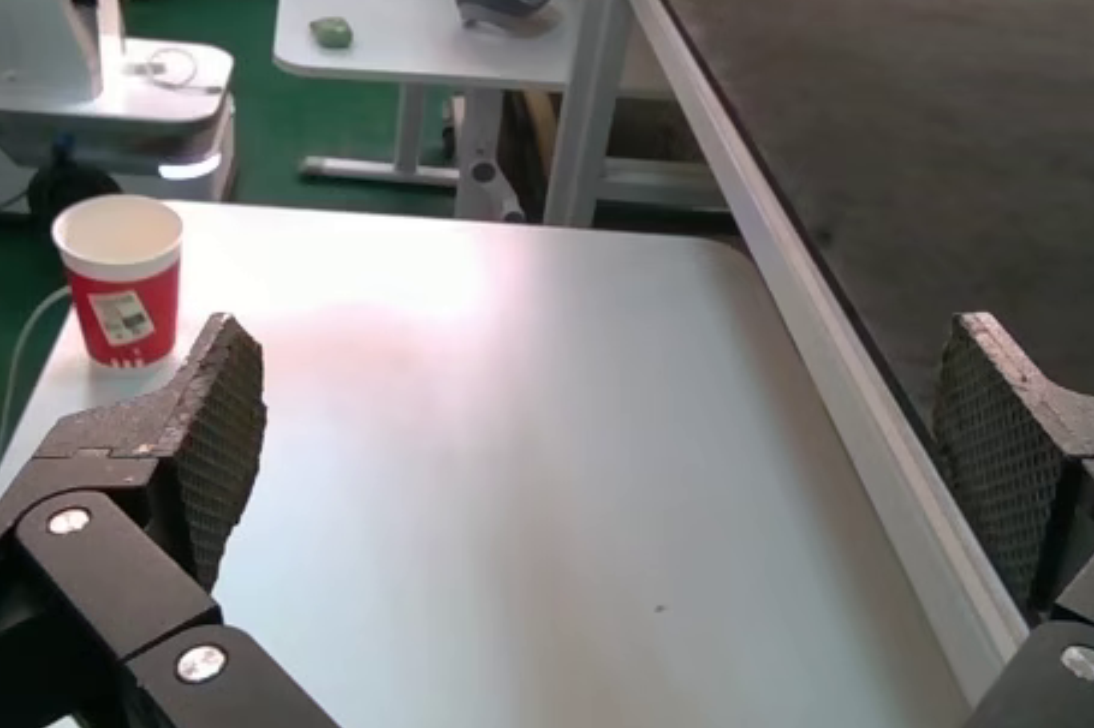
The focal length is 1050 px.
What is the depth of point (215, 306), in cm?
83.8
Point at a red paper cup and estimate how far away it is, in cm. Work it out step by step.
Pixel: (119, 229)
Endpoints: (117, 195), (117, 366)
Size in pixels = 366 - 195 = 171 px
Real size ~ 12.2 cm
Depth = focal length * real size / size in pixels = 1050 * 12.2 / 171 = 74.9 cm
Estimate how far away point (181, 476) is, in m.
0.115
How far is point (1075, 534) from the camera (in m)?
0.114
